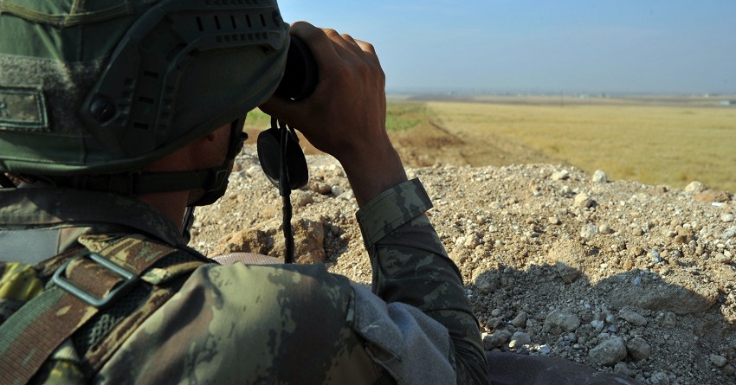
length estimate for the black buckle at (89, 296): 0.08 m.
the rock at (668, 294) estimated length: 0.20 m.
